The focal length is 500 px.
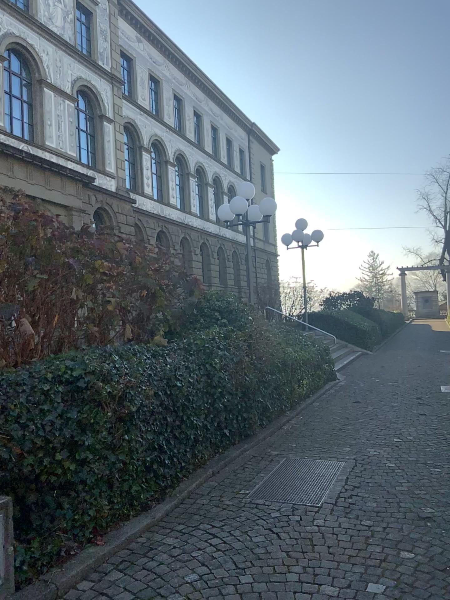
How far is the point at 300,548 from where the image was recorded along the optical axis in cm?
344

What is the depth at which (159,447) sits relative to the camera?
4.60 metres

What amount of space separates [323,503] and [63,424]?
2228mm

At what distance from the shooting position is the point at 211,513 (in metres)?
4.05

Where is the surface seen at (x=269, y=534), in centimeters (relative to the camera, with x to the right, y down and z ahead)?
(33, 177, 367)

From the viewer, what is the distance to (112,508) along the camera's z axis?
3.72 m

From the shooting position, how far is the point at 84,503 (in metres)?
3.53

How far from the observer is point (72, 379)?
3764mm

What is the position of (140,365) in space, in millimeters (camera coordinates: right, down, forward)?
(-739, 640, 4438)

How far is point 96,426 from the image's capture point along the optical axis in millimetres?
3707

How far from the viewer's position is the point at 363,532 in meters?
3.66

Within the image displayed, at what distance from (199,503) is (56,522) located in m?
1.30

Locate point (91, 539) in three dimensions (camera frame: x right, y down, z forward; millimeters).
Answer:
(-928, 1719, 3502)

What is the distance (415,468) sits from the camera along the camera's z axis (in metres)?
4.91
